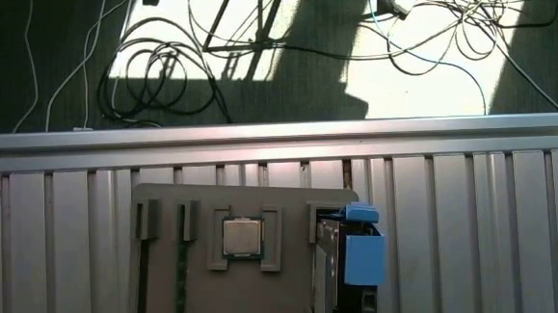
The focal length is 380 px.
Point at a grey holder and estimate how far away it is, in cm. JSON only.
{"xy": [242, 296], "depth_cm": 34.5}
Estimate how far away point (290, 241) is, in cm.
34.9
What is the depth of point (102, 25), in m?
1.22
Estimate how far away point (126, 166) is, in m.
0.36
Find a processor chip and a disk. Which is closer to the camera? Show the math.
Processor chip: at (243, 238), depth ≈ 33.7 cm
Disk: at (349, 296), depth ≈ 20.3 cm
Compare the depths: 20.3 < 33.7
Closer to the camera: disk
